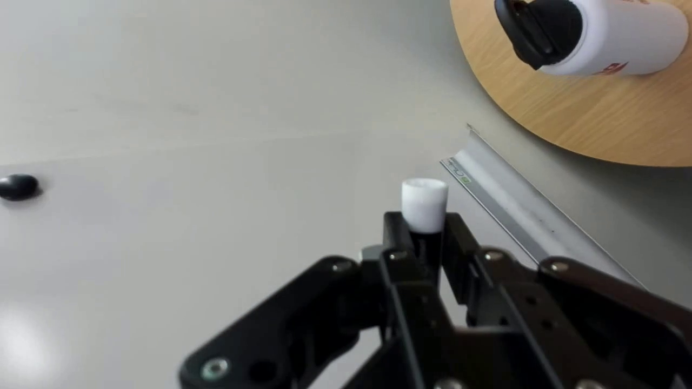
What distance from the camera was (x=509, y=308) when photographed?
0.10 m

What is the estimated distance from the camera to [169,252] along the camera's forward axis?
35.0cm

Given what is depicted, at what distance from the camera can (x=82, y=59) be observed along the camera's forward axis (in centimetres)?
55.2

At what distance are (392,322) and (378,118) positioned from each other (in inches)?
21.74

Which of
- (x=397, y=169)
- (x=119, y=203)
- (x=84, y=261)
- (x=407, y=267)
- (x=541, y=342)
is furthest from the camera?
(x=397, y=169)

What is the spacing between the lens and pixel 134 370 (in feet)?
0.91

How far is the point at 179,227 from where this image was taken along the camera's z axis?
371 mm

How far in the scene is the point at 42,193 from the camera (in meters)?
0.36

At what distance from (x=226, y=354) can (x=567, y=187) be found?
0.67 meters

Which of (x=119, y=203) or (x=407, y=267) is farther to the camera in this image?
(x=119, y=203)

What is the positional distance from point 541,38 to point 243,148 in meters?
0.34

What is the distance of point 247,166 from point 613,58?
0.43 meters

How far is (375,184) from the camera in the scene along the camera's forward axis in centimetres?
49.0

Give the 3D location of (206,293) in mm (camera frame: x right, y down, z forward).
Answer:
(-118, 82, 330)

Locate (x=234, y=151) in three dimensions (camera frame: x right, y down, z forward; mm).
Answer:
(-134, -52, 467)

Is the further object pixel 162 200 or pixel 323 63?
pixel 323 63

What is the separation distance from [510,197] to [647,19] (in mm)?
248

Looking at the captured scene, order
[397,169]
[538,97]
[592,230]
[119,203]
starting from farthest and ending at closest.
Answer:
[538,97], [592,230], [397,169], [119,203]

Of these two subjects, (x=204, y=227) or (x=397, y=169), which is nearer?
(x=204, y=227)

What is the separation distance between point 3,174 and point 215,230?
0.20 metres

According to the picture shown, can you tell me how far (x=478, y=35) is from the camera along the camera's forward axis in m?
0.77

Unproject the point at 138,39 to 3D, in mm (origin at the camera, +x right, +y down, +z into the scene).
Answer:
(-332, -246, 624)

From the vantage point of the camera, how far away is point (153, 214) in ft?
1.23
